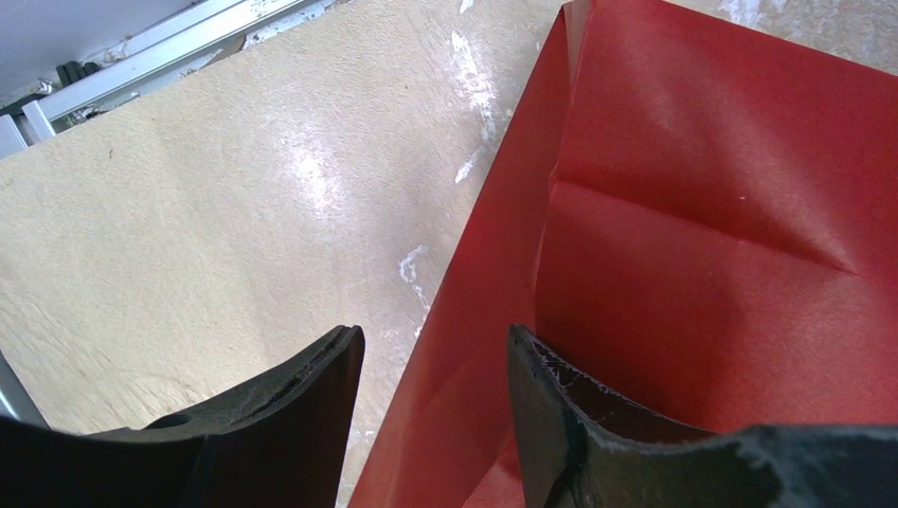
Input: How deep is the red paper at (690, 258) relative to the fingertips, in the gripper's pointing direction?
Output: 2.9 cm forward.
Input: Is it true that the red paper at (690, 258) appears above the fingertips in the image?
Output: Yes.
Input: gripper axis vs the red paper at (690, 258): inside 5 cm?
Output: no
